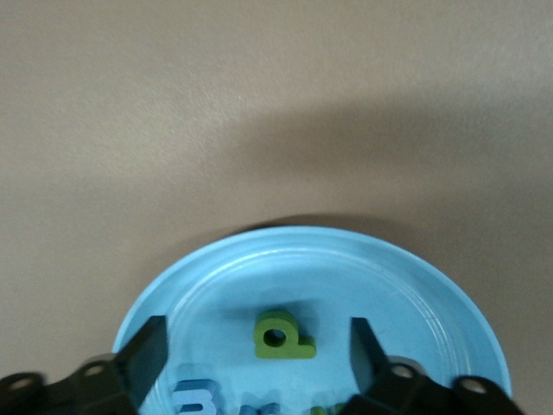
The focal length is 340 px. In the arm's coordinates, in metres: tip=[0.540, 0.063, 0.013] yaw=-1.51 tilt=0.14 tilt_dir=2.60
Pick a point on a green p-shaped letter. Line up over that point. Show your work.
Green p-shaped letter: at (281, 336)
Where the gripper would land: (260, 328)
Offset right in the image ≈ 0.010 m
Offset up in the image ≈ -0.009 m
Image right, in the arm's axes = (cos(yaw), sin(yaw)) = (cos(-1.51), sin(-1.51)) = (0.061, -0.998)
Image up, in the arm's axes = (-sin(yaw), cos(yaw)) = (0.998, 0.061)
Move = offset right × image right + offset up × image up = 0.010 × (0.061, -0.998) + (-0.009) × (0.998, 0.061) = (-0.008, -0.011) m
New position = tip + move = (0.540, 0.063) + (-0.008, -0.011) = (0.532, 0.052) m
Length of the move = √((-0.008)² + (-0.011)²) = 0.014 m
Lined up before the move (within 0.02 m)? 0.014 < 0.02, so yes
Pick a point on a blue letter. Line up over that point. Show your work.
Blue letter: at (197, 400)
Where the gripper would land: (260, 328)
Offset right in the image ≈ -0.038 m
Offset up in the image ≈ -0.048 m
Image right, in the arm's axes = (cos(yaw), sin(yaw)) = (cos(-1.51), sin(-1.51)) = (0.061, -0.998)
Image up, in the arm's axes = (-sin(yaw), cos(yaw)) = (0.998, 0.061)
Move = offset right × image right + offset up × image up = -0.038 × (0.061, -0.998) + (-0.048) × (0.998, 0.061) = (-0.050, 0.035) m
New position = tip + move = (0.540, 0.063) + (-0.050, 0.035) = (0.490, 0.098) m
Length of the move = √((-0.050)² + 0.035²) = 0.061 m
Lined up before the move (within 0.02 m)? 0.061 ≥ 0.02, so no
